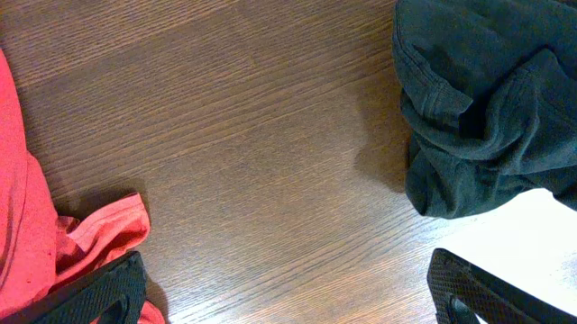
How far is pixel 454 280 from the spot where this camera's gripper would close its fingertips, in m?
0.05

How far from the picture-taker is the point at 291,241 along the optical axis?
0.29 metres

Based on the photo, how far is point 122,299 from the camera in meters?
0.08

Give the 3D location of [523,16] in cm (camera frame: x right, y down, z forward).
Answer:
(16.5, -10.3, 20.4)

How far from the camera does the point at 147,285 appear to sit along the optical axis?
28.7cm

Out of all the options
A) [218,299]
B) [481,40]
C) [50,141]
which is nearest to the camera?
[481,40]

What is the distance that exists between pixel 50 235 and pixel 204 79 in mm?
187

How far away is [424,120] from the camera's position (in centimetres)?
21.9

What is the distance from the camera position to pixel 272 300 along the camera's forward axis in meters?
0.30

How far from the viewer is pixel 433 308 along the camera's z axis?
32.2 cm

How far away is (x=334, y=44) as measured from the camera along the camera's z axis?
258mm

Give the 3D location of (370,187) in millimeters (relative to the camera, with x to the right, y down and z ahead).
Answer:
(79, 25, 288)

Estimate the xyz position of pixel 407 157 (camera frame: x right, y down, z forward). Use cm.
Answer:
(11.6, -0.4, 28.5)

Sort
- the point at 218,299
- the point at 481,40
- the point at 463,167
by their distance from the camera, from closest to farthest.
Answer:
the point at 481,40 < the point at 463,167 < the point at 218,299

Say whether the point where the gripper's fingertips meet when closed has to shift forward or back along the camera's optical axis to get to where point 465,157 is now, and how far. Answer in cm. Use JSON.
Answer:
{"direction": "forward", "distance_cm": 12.8}

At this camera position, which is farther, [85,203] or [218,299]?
[218,299]

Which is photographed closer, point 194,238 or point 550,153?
point 550,153

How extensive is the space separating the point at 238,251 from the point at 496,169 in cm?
23.6

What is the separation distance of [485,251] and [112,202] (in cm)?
38.3

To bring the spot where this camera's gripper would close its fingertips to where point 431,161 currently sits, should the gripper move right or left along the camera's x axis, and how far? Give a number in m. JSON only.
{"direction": "right", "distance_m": 0.119}

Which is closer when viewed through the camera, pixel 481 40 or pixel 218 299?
pixel 481 40

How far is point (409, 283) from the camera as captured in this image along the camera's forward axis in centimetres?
31.3

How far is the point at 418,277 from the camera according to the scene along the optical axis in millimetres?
312

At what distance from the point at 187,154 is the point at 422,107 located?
19.9 cm

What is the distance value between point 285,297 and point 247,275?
4.7 cm

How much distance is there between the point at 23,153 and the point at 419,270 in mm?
386

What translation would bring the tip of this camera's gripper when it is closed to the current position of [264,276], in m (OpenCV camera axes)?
(-0.024, 0.082, 0.201)
